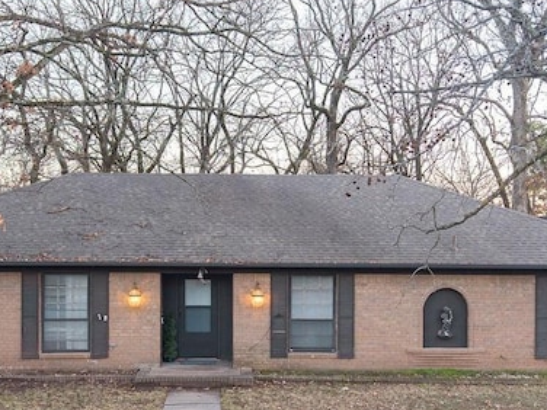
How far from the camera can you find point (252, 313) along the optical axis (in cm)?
1222

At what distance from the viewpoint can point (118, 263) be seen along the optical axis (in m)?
11.6

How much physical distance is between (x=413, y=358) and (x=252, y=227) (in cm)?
455

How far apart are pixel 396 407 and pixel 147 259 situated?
18.4ft

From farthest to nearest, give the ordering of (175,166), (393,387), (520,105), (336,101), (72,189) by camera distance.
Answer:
(175,166) > (336,101) > (520,105) > (72,189) > (393,387)

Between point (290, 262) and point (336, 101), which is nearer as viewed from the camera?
point (290, 262)

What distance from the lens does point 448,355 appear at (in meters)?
12.5

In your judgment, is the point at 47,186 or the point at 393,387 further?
the point at 47,186

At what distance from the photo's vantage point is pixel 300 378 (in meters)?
11.5

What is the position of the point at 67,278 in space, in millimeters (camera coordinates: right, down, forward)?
(-4435, 1583, 11895)

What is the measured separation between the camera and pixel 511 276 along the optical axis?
12736 mm

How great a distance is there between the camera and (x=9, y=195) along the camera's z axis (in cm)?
1386

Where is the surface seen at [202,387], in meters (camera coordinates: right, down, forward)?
(-1.37, 3.53, 10.80)

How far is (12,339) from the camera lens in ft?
37.8

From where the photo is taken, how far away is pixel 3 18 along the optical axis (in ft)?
27.1

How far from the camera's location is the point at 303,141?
85.6ft

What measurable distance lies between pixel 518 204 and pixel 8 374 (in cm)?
1855

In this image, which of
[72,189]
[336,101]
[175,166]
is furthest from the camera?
[175,166]

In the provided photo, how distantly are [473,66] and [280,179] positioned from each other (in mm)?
10123

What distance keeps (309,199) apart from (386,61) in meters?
6.25

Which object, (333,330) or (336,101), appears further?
(336,101)

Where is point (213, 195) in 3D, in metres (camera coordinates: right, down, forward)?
(-1.59, -0.23, 14.81)

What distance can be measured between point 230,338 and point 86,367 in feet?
10.4
